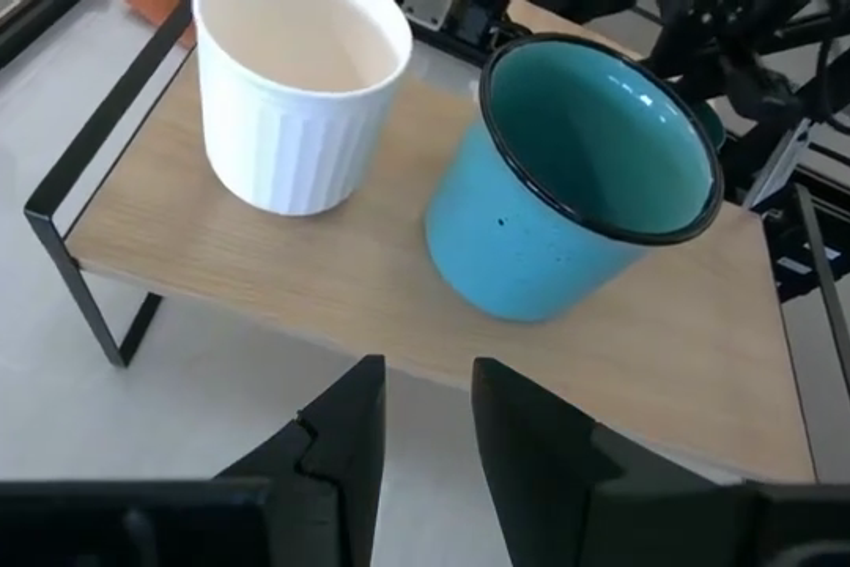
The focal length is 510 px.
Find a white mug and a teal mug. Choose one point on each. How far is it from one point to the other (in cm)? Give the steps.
White mug: at (303, 57), depth ≈ 24.9 cm
Teal mug: at (581, 183), depth ≈ 28.1 cm
Difference across the image ≈ 15.9 cm
Depth difference = 28.1 - 24.9 = 3.2 cm
Straight-line distance = √(difference across the image² + depth difference²) = √(15.9² + 3.2²) = 16.2 cm
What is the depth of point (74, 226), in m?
0.233
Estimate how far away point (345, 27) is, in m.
0.238
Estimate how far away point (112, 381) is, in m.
0.345
